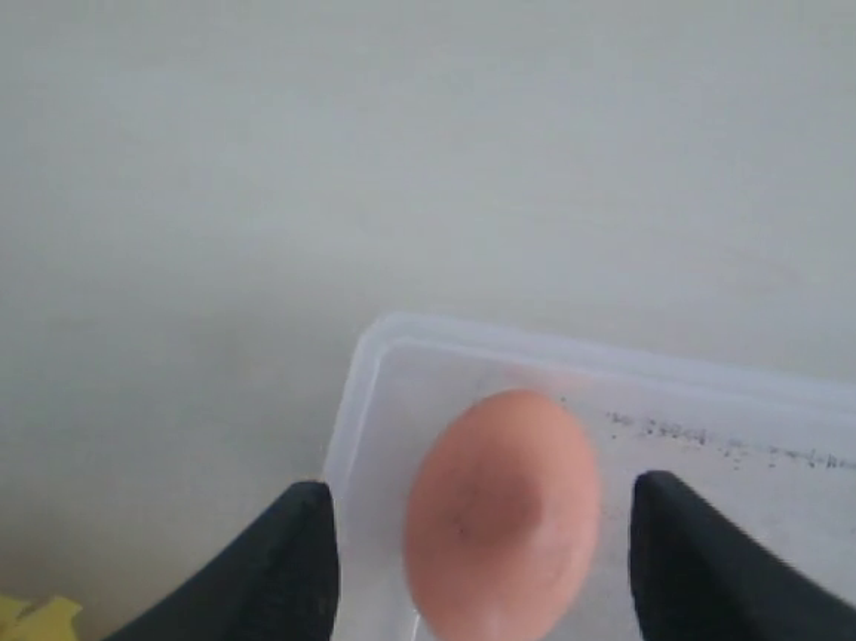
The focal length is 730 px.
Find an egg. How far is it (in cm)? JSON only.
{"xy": [505, 520], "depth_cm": 14.8}
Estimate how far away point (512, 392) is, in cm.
16.6
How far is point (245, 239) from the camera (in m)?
0.236
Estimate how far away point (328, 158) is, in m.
0.236
